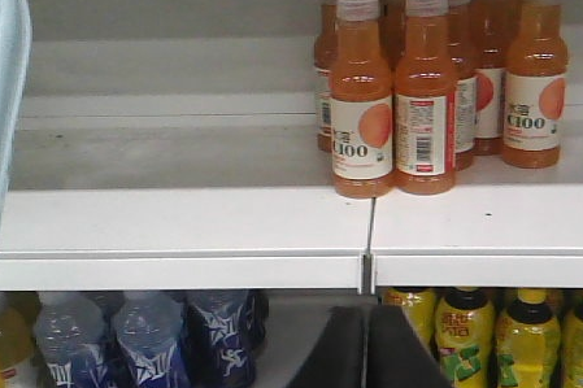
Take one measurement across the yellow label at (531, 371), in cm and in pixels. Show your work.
True size ≈ 5.5 cm
Edges: (498, 366), (550, 374)
Apparent size = √((550 − 498)² + (374 − 366)²) = 53 px
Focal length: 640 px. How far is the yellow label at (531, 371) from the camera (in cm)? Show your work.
Distance = focal length × true size / apparent size = 640 × 5.5 / 53 = 66.4 cm
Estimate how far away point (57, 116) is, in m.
0.891
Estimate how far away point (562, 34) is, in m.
0.809
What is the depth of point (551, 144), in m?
0.703
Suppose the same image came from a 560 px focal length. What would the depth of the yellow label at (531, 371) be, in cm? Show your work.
Distance = focal length × true size / apparent size = 560 × 5.5 / 53 = 58.1 cm
